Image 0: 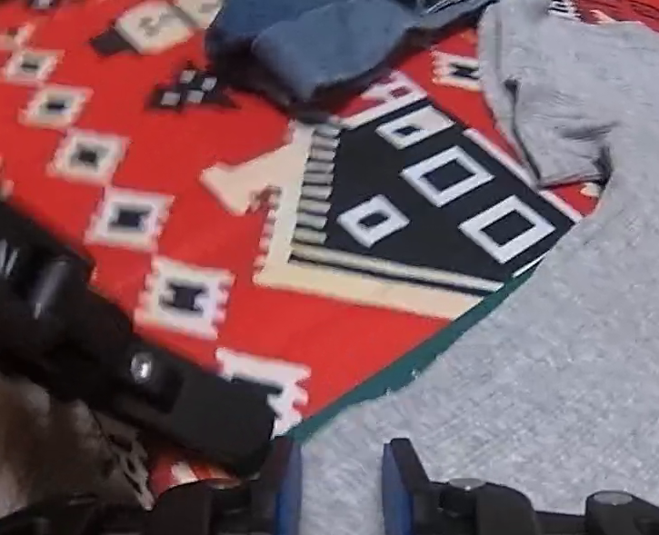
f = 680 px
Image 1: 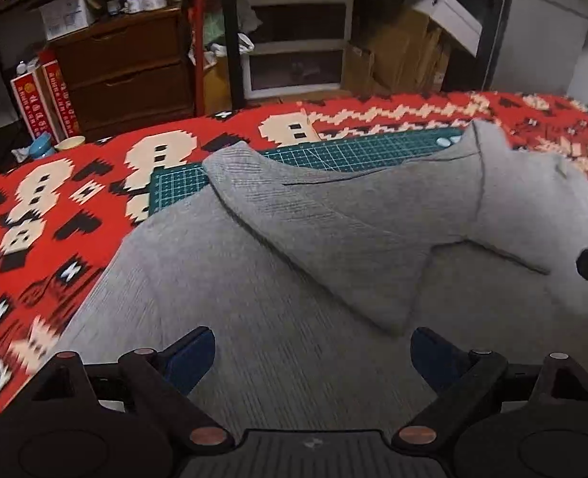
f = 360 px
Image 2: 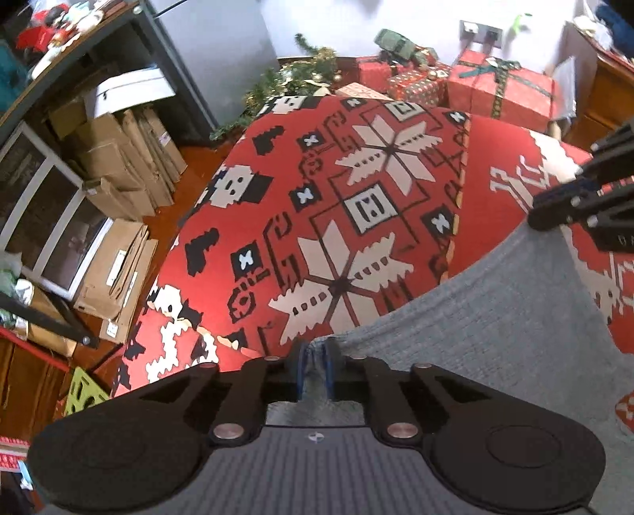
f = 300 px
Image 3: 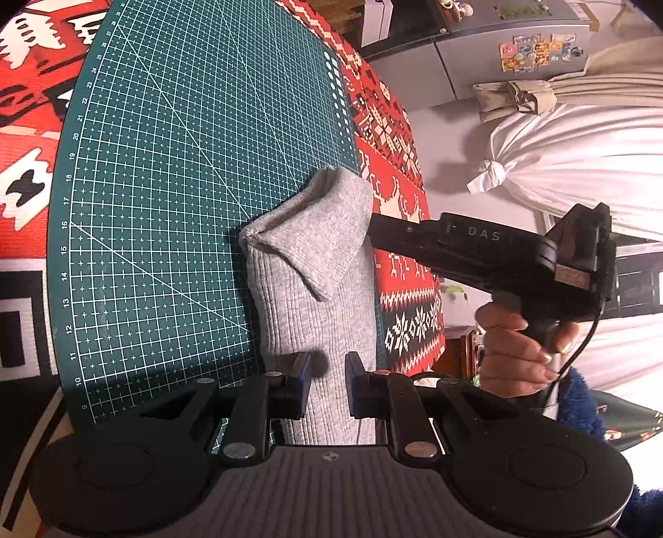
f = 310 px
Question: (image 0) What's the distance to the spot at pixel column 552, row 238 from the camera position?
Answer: Close to 24.1 centimeters.

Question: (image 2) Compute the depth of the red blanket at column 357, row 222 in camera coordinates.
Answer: Around 20.8 centimeters.

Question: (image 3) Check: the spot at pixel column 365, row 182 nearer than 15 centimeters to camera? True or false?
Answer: False.

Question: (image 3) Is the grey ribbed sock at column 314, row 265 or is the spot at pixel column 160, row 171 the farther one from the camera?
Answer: The grey ribbed sock at column 314, row 265 is further away.

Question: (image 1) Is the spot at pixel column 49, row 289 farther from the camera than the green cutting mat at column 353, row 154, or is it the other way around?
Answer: That would be the green cutting mat at column 353, row 154.

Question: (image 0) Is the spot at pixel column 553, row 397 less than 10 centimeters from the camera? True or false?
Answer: False.

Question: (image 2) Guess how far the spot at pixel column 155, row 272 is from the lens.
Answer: Estimated at 89.8 centimeters.

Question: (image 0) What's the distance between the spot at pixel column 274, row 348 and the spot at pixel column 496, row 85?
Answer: My estimate is 16.9 centimeters.

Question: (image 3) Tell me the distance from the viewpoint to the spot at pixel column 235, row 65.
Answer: I'd estimate 17.4 centimeters.

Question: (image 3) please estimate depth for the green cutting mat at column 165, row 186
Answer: Roughly 13.0 centimeters from the viewpoint.

